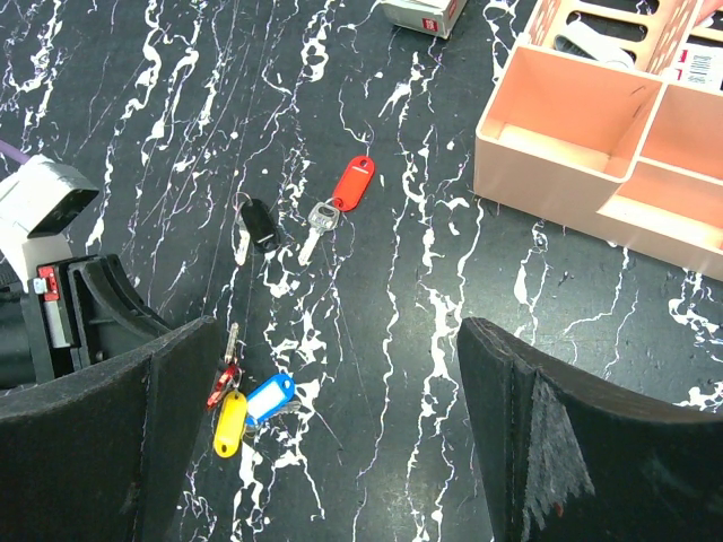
> Starting a slow downward pan at the top of the picture, which would a viewer see before the other: the yellow-headed key @ (229, 421) or the red-headed key @ (355, 182)?
[1] the red-headed key
[2] the yellow-headed key
1
> Told to pick the object farther left in the photo, which should the robot choose: the red-headed key @ (355, 182) or the yellow-headed key @ (229, 421)?
[1] the yellow-headed key
[2] the red-headed key
1
> From the camera's perspective, if the gripper moves sideways to knock the yellow-headed key @ (229, 421) aside, is the gripper side farthest from the yellow-headed key @ (229, 421) its right or left?
[1] right
[2] left
1
> Suppose the image is a map with north at the bottom. Is the yellow-headed key @ (229, 421) north of the red-headed key @ (355, 182)?
[1] yes
[2] no
1
